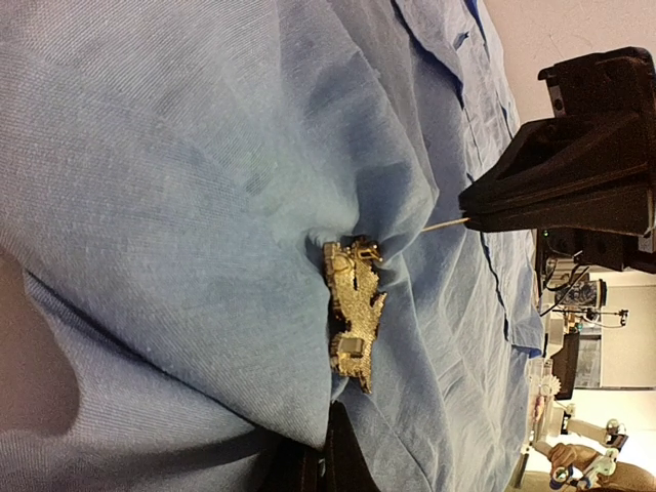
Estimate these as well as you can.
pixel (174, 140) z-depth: 61 millimetres
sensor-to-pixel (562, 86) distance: 129 millimetres
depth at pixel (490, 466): 289 millimetres
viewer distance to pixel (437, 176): 177 millimetres
